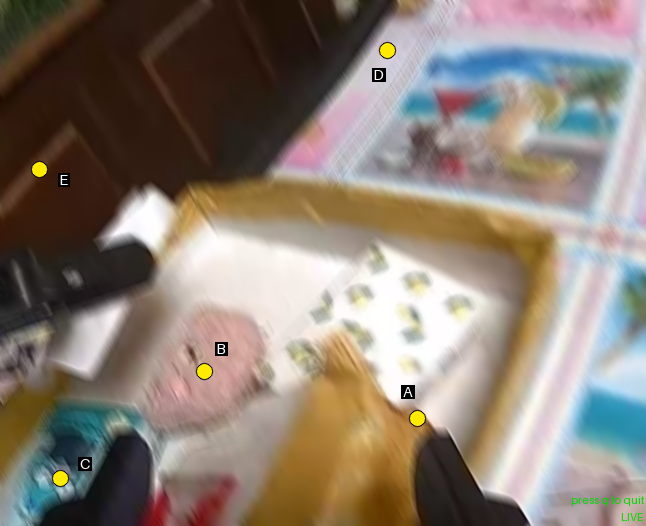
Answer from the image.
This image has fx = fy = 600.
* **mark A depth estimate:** 0.17 m
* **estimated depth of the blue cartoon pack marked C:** 0.21 m
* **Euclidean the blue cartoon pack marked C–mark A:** 0.15 m
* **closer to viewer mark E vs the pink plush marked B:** the pink plush marked B
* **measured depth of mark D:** 0.38 m
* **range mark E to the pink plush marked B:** 0.80 m
